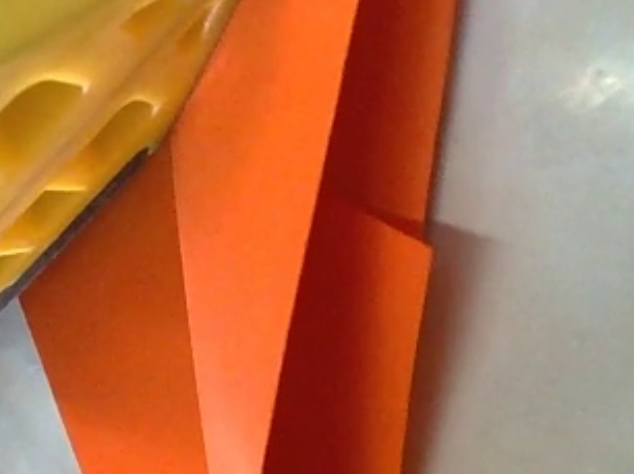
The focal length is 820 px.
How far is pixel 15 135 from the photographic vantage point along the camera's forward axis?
0.07 meters

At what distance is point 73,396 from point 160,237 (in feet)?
0.12

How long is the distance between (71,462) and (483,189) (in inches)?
3.65

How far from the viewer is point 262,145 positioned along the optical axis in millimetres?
82

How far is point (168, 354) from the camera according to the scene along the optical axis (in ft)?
0.34

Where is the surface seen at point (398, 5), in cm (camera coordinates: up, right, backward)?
(2.0, 0.7, -7.3)

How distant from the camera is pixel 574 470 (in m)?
0.07

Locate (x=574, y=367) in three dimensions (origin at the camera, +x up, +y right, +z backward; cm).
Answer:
(-1.0, 2.0, -6.6)

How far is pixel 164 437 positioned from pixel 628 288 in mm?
68

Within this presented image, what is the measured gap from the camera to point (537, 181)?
67mm

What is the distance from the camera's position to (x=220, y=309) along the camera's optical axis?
0.09 meters

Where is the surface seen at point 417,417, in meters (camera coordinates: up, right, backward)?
(-0.017, 0.010, -0.078)

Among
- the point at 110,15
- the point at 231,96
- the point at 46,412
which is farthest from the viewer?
the point at 46,412

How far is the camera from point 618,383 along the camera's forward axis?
0.209ft

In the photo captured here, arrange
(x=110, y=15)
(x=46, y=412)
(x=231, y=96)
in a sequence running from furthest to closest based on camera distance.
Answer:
(x=46, y=412) > (x=231, y=96) > (x=110, y=15)

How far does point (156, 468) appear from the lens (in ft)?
0.36

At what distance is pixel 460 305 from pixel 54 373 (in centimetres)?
7.7

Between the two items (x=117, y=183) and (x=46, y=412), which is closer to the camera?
(x=117, y=183)

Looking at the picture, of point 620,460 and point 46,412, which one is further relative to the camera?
point 46,412

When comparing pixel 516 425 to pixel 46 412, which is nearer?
pixel 516 425

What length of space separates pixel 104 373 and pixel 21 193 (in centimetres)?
4.5

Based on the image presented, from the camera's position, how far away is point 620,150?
2.45 inches
